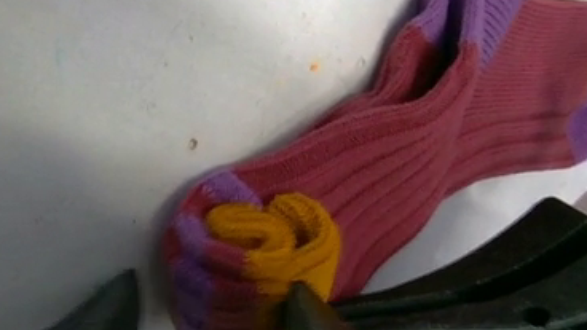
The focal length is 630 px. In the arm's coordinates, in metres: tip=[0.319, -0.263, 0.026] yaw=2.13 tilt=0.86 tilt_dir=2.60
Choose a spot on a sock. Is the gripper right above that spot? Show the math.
Sock: at (498, 80)
Spot straight below the gripper: (210, 290)
Error right in the picture ≈ 0.147 m
Error up in the picture ≈ 0.018 m
Picture right, in the arm's axes = (cos(yaw), sin(yaw)) = (cos(2.13), sin(2.13)) = (-0.531, 0.848)
Picture up, in the arm's axes = (-sin(yaw), cos(yaw)) = (-0.848, -0.531)
Move = error right × picture right + error up × picture up = 0.147 × (-0.531, 0.848) + 0.018 × (-0.848, -0.531) = (-0.093, 0.115) m
Target = tip + move = (0.319, -0.263) + (-0.093, 0.115) = (0.226, -0.148) m
Length of the move = √((-0.093)² + 0.115²) = 0.148 m
Lined up (within 0.02 m)? 0.148 ≥ 0.02, so no
